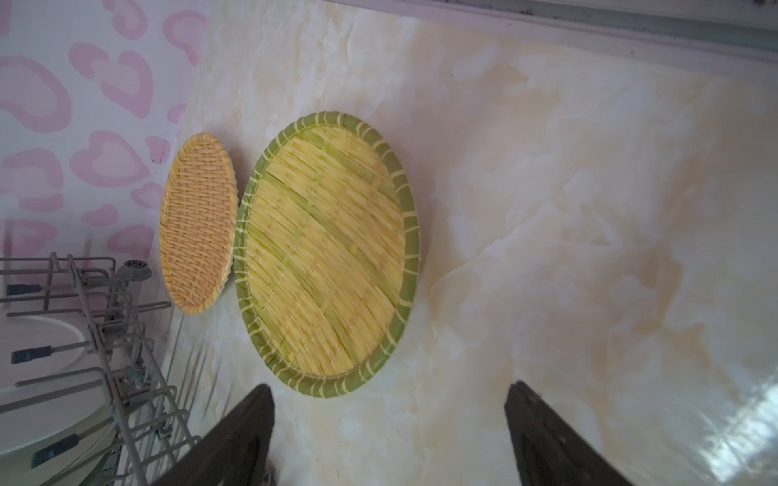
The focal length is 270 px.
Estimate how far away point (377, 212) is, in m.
0.166
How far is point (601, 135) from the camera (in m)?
0.117
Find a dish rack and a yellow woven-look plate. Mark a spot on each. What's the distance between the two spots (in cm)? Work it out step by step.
Dish rack: pixel (136, 395), depth ≈ 23.7 cm
Yellow woven-look plate: pixel (325, 257), depth ≈ 19.7 cm
Difference in the image plane ≈ 20.9 cm
Depth difference = 23.7 - 19.7 = 4.0 cm
Straight-line distance = √(difference in the image plane² + depth difference²) = √(20.9² + 4.0²) = 21.3 cm
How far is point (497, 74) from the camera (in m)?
0.142
